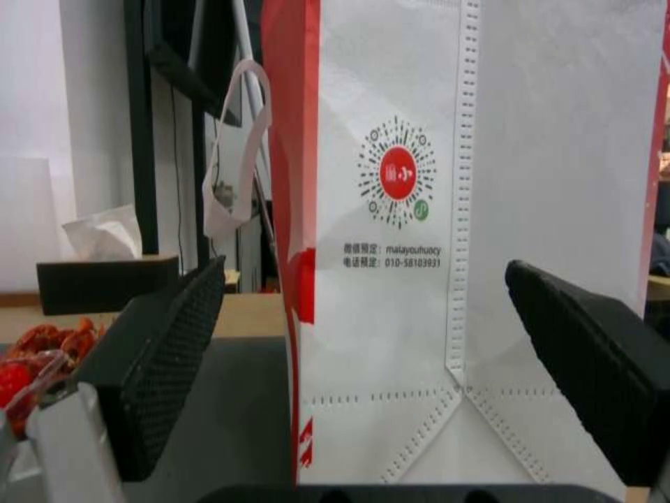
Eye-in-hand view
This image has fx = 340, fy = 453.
Input: How far back from the lens is pixel (11, 46), in centimetres? Digits only.
Output: 69.1
Input: Which of these is closer to the viewer: pixel (170, 227) or pixel (601, 62)?
Output: pixel (601, 62)
Input: I'd like the distance from the camera to pixel (188, 86). Give it in centimetres. Digits only.
Output: 98.8
